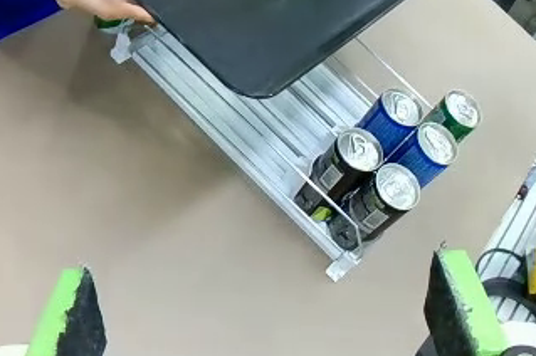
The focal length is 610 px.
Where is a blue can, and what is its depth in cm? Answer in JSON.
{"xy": [395, 113], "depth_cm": 62.5}
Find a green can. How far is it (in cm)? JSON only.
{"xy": [459, 111], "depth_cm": 65.6}
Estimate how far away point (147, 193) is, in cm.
64.4
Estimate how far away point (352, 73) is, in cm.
84.9
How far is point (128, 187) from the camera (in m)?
0.643
